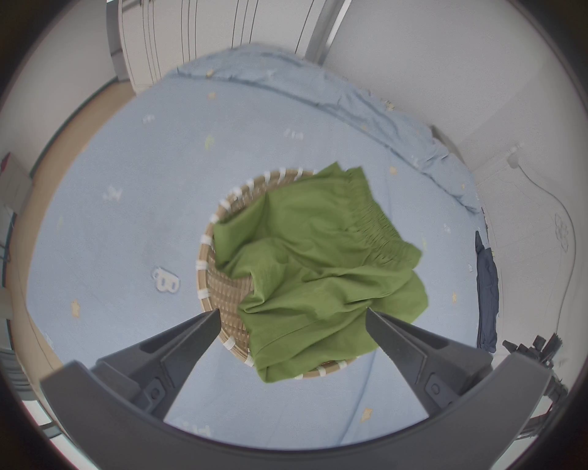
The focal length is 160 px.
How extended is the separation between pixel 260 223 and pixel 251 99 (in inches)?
17.26

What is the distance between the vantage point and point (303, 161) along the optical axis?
337 millimetres

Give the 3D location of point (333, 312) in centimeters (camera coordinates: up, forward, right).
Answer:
(-8.6, 16.3, 4.5)

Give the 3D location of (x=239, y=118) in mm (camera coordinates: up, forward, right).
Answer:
(303, 340, -139)

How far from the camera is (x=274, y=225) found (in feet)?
0.717

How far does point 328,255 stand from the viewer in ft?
0.692

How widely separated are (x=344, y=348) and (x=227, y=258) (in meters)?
0.170

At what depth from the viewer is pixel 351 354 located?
0.147 metres

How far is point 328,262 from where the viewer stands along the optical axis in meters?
0.207

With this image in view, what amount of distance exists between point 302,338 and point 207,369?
168 mm

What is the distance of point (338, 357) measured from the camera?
143mm

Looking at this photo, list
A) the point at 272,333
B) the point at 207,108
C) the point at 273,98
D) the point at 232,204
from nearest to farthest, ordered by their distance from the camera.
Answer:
the point at 272,333, the point at 232,204, the point at 207,108, the point at 273,98

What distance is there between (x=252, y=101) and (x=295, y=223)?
0.432m

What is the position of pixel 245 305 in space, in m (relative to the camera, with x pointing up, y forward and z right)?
(-0.074, 0.155, -0.051)

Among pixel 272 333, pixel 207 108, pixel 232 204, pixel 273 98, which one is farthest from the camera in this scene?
pixel 273 98

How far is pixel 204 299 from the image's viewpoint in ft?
0.465

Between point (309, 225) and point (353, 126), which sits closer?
point (309, 225)

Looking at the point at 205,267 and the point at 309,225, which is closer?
the point at 205,267

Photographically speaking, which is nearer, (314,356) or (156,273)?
(314,356)

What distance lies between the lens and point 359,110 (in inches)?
17.64

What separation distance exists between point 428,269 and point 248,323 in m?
0.459

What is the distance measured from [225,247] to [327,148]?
0.354 m

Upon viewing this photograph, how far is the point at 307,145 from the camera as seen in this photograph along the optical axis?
0.360 meters
